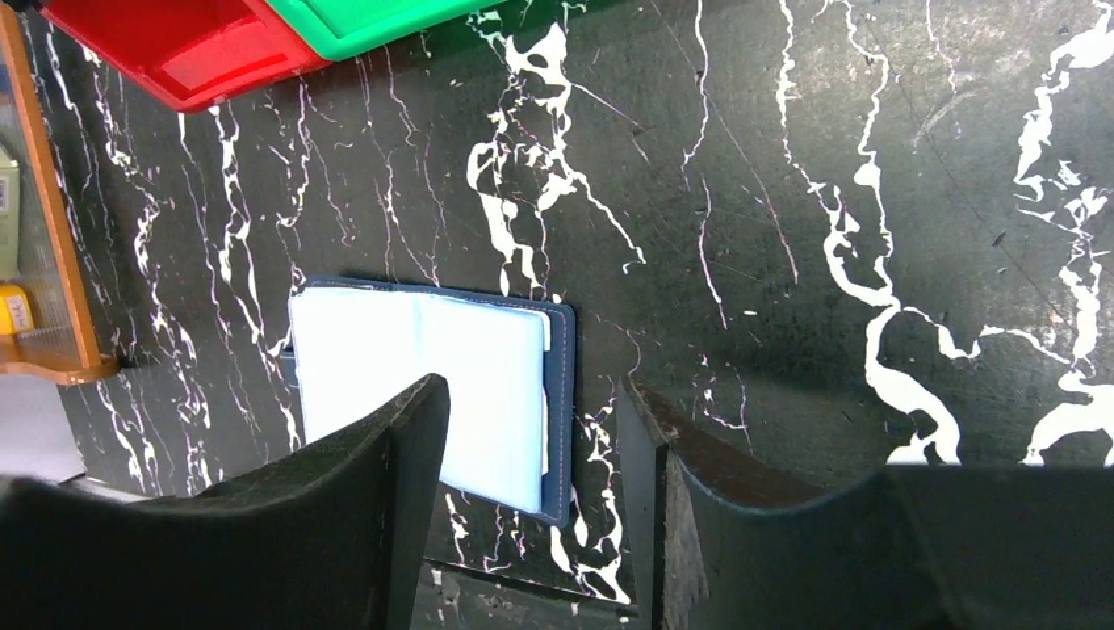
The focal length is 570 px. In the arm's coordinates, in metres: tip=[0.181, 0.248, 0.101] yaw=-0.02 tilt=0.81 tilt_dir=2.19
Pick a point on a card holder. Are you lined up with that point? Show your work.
Card holder: pixel (491, 397)
Where the gripper would land if it went straight down: (655, 318)
Offset right in the picture ≈ -0.073 m
Offset up in the picture ≈ -0.044 m
Picture right, in the arm's axes = (cos(yaw), sin(yaw)) = (cos(-0.02), sin(-0.02)) = (1.000, -0.020)
Picture up, in the arm's axes = (-sin(yaw), cos(yaw)) = (0.020, 1.000)
Move = offset right · picture right + offset up · picture up = -0.073 · (1.000, -0.020) + (-0.044) · (0.020, 1.000) = (-0.074, -0.043) m
Target = tip + move = (0.181, 0.248) + (-0.074, -0.043) = (0.107, 0.205) m
Length of the move = √((-0.074)² + (-0.043)²) = 0.086 m
Lined up (within 0.02 m)? 0.086 ≥ 0.02, so no
